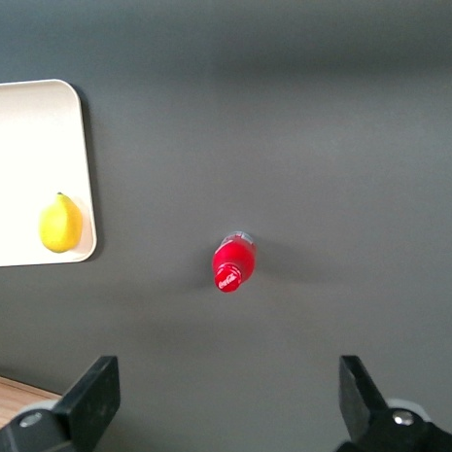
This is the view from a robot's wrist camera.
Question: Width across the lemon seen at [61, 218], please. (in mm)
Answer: That'd be about 64 mm.

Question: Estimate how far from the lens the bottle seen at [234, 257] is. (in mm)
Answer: The bottle seen at [234, 257] sits about 421 mm away.

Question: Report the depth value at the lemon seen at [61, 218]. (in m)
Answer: It's 0.521 m away.

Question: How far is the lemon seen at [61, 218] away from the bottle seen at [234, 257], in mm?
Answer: I'd say 270 mm.

